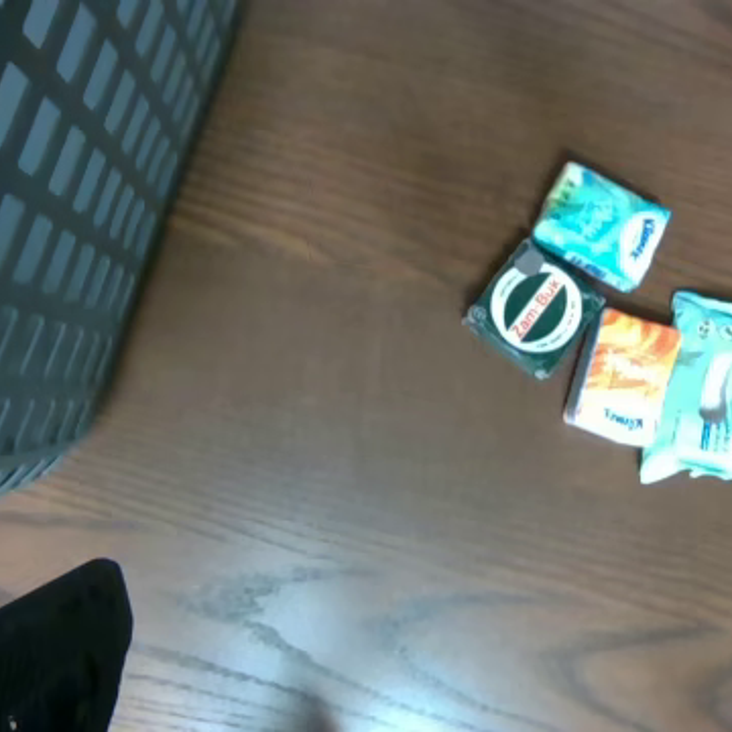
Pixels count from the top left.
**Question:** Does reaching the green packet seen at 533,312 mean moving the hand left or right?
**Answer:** right

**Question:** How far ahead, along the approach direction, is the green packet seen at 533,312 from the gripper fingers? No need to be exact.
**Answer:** approximately 31 centimeters

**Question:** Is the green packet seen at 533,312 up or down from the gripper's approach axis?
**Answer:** down

